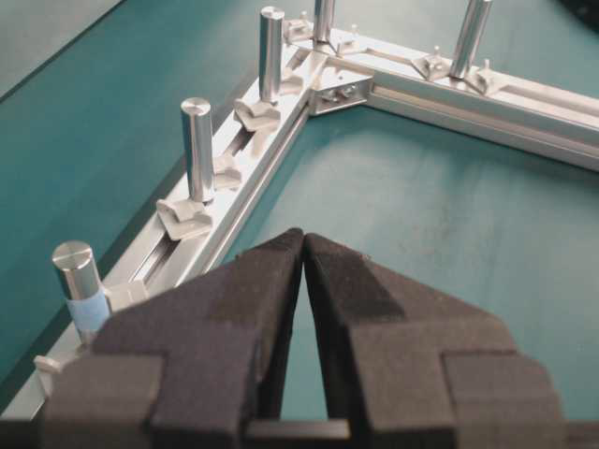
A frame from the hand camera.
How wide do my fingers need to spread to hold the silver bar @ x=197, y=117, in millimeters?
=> My estimate is 12 millimeters.
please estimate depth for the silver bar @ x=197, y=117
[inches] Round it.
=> The camera is 9 inches from the silver bar @ x=197, y=117.
